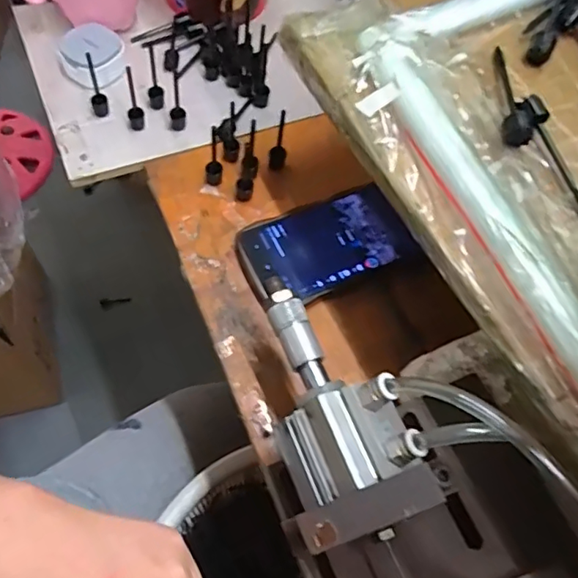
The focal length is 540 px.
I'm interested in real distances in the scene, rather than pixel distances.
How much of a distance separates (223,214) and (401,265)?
149 mm

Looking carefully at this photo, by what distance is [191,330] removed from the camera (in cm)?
112.6

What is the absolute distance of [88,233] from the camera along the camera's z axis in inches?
48.18

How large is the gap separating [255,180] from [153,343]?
73.3 cm

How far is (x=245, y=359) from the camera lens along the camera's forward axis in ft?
1.304

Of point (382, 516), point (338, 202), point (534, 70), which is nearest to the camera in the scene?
point (382, 516)

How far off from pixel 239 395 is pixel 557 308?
21.3cm

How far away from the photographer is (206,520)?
547 millimetres

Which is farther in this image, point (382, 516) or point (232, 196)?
point (232, 196)

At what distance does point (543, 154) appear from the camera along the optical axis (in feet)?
1.092

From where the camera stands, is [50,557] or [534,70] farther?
[534,70]

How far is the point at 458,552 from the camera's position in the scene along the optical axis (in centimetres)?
31.7

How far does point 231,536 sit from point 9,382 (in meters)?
0.729

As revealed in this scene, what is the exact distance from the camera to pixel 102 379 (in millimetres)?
1087

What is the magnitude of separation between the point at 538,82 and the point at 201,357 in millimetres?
854

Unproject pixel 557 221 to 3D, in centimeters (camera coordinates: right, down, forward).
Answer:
(14.7, -3.7, 31.2)

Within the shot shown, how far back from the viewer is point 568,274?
28.9cm

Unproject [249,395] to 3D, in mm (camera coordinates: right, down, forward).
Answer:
(-29, 76, 385)

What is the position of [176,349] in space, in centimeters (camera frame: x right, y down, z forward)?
(-23.5, 12.5, 110.9)

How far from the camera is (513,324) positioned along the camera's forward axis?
278mm

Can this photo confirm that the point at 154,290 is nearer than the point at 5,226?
No

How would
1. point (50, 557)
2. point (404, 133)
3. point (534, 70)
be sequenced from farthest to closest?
point (534, 70), point (404, 133), point (50, 557)

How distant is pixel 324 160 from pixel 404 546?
1.060 feet
